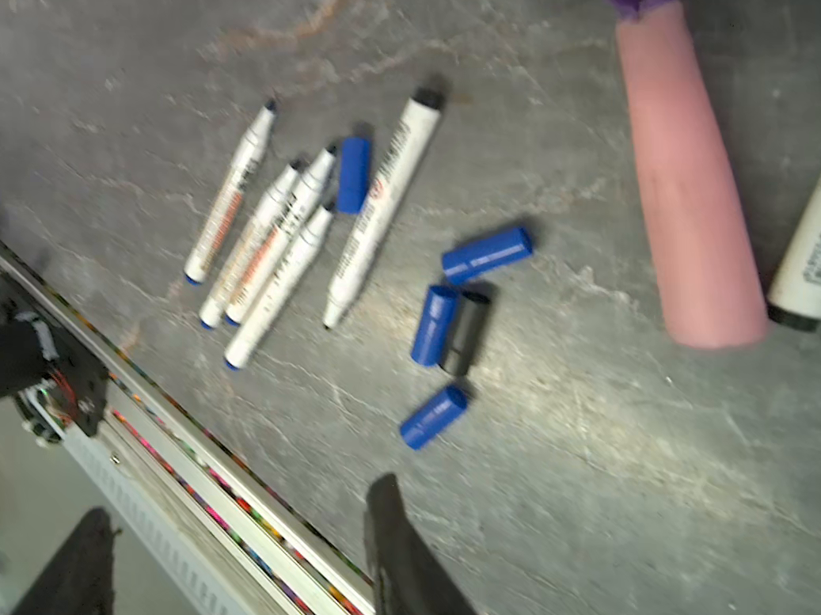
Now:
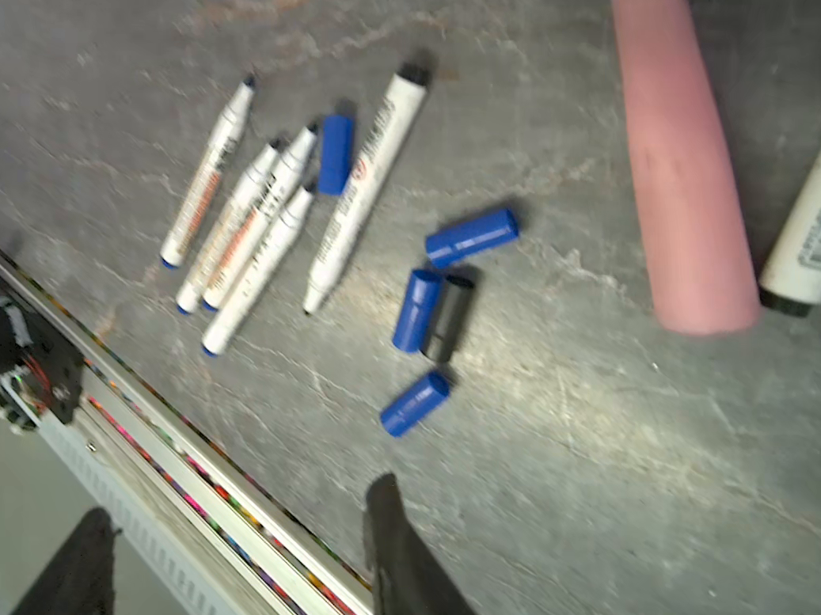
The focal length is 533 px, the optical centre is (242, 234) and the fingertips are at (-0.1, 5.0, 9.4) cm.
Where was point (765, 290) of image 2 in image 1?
[774, 306]
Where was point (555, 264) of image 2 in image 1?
[568, 280]
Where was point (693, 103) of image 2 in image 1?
[697, 127]
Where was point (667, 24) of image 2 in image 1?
[670, 53]
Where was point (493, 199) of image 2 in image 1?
[507, 218]
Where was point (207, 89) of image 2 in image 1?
[230, 112]
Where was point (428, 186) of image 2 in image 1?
[444, 205]
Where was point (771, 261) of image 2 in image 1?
[778, 278]
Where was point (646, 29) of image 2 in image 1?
[649, 58]
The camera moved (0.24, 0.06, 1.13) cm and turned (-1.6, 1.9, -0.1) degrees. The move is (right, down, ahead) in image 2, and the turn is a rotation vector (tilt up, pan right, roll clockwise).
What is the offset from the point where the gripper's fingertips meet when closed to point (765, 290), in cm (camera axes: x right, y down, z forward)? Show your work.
Match in image 1: (774, 306)
Lens distortion: small
Corrected for the turn = (774, 306) rotated by (1.6, -1.9, 0.1) degrees = (738, 290)
Disparity in x = 738 − 765 = -27 px
Pixels from centre = 738 − 242 = 496 px
Depth = (focal length × move right − pixels from centre × move ahead) / disparity = (533 × 0.24 − 496 × 1.13) / (-27) = (127.92 − 560.48) / (-27) = -432.56 / (-27) = 16.0 cm
Right of the camera = (x − centre x) × depth / focal length = (765 − 242) × 16.0 / 533 = 15.7 cm
Down from the camera = (y − centre y) × depth / focal length = (290 − 234) × 16.0 / 533 = 1.7 cm
From the fingertips = (right, down, depth) − fingertips = (15.7, 1.7, 16.0) − (-0.1, 5.0, 9.4) = (15.8, -3.3, 6.6) cm
Would the fingertips close on that exact spot? no
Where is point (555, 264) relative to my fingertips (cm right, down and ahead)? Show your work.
Match in image 1: (568, 280)
Lens distortion: small, but non-square pixels can throw off triangulation
Depth by eye ≈ 20.4 cm
Right of the camera = (x − centre x) × depth / focal length = (555 − 242) × 20.4 / 533 = 12.0 cm
Down from the camera = (y − centre y) × depth / focal length = (264 − 234) × 20.4 / 533 = 1.1 cm
From the fingertips = (right, down, depth) − fingertips = (12.0, 1.1, 20.4) − (-0.1, 5.0, 9.4) = (12.1, -3.9, 11.0) cm
Would the fingertips close on that exact spot? no
